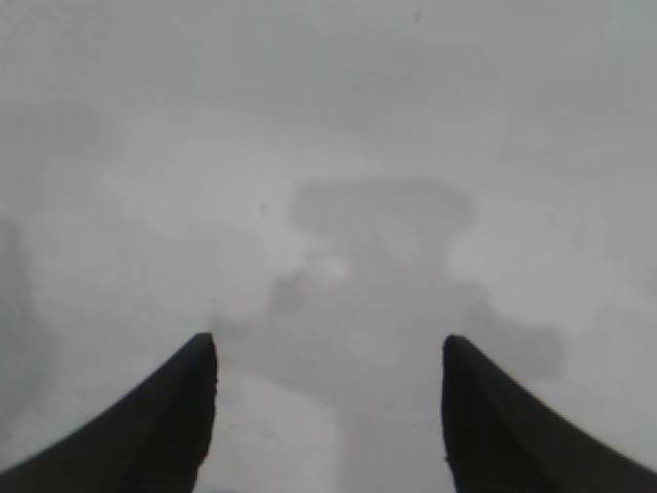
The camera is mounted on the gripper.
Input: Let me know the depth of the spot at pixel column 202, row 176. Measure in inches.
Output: 10.9 in.
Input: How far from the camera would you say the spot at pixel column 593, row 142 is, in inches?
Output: 10.3 in.
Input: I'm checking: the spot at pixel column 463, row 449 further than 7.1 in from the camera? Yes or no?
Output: No.
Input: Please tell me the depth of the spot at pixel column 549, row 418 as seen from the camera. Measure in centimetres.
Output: 8.6 cm.
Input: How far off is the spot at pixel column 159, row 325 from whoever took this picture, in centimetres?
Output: 27.3 cm.
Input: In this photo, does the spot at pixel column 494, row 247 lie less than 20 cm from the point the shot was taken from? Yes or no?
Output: No.
